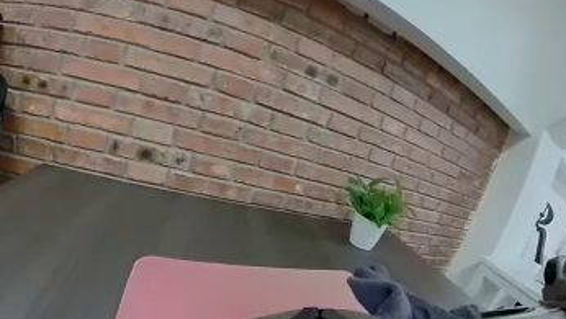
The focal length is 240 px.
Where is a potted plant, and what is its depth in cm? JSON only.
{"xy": [377, 200], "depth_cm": 71.3}
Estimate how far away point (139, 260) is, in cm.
34.6
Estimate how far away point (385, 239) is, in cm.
85.6
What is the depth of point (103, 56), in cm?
46.1
